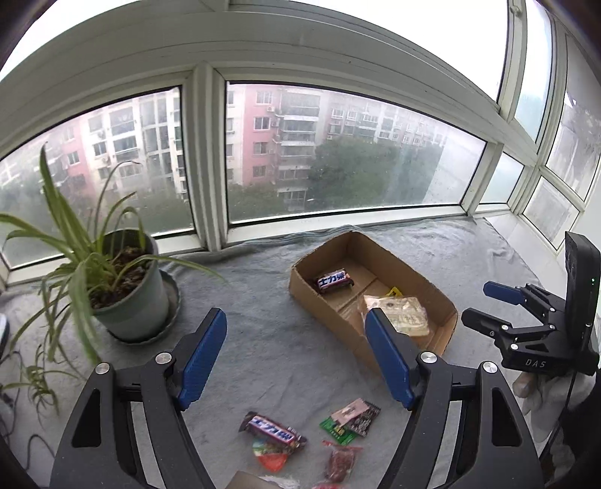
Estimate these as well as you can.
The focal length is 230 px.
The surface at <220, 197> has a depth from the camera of 36.8 centimeters.
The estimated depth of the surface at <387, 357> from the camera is 8.2 centimeters.
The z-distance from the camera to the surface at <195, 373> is 7.0 centimeters.
